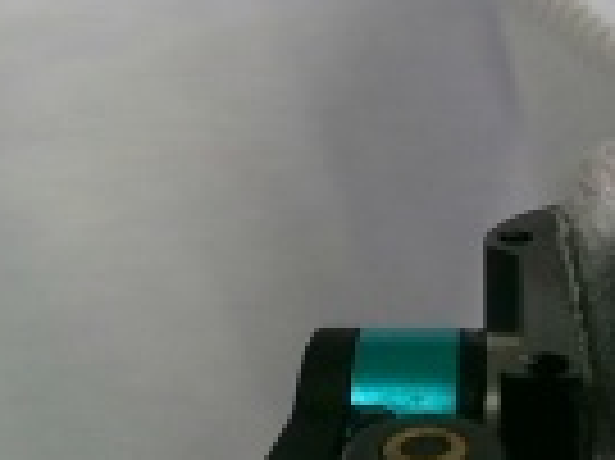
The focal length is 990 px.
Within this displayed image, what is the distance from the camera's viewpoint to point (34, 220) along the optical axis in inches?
7.14

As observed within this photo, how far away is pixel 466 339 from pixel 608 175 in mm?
44

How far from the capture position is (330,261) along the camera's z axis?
0.587 feet

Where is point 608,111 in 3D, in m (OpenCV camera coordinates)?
(0.052, -0.020, 0.165)

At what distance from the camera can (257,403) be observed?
0.170 metres

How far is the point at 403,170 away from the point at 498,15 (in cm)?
3.8

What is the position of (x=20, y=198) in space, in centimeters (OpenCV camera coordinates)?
(-4.8, -0.5, 18.3)

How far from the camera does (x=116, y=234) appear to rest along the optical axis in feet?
0.592

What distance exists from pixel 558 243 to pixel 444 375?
30 millimetres

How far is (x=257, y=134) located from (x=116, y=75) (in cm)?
2.8

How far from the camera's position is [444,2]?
0.199 m

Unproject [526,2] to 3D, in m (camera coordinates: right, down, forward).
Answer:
(0.041, -0.042, 0.181)

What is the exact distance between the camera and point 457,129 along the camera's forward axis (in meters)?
0.189

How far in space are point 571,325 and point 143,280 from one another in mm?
105

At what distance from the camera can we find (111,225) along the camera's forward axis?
18.1 cm

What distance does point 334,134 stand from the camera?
7.40 inches

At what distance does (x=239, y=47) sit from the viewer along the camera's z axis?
0.638 ft

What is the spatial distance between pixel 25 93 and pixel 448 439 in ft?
0.454
